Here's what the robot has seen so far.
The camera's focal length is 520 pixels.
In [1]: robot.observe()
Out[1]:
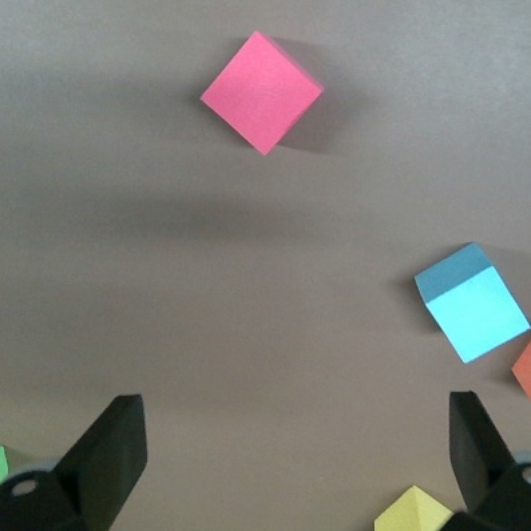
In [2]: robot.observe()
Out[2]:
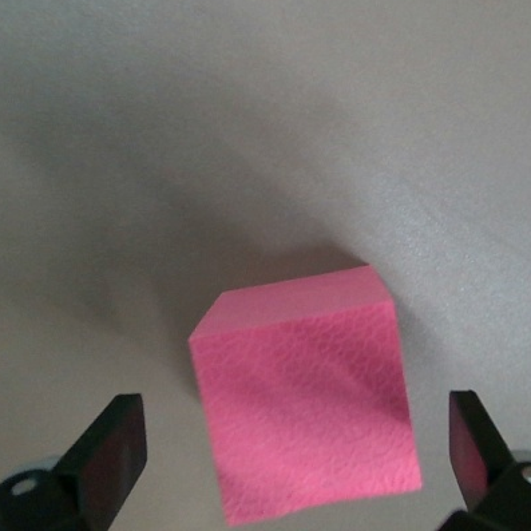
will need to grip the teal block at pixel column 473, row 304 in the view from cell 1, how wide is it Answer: Best guess: 2.3 in.
